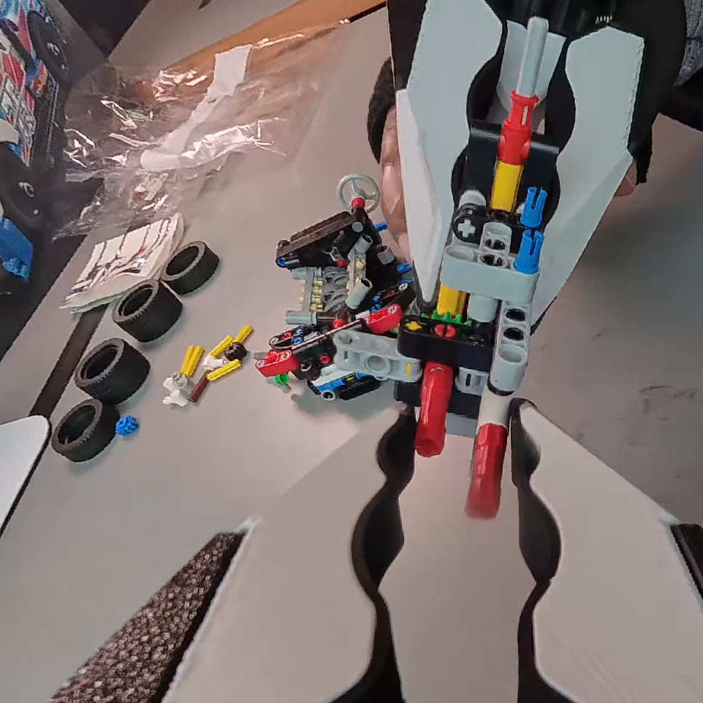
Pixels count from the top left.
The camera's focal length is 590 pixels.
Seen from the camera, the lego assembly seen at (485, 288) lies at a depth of 146 millimeters.
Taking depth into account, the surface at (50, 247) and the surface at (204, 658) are 652 millimeters apart.
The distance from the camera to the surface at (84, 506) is 391 millimeters.
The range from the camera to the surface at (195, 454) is 367 millimeters.
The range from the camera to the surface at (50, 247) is 661 millimeters.
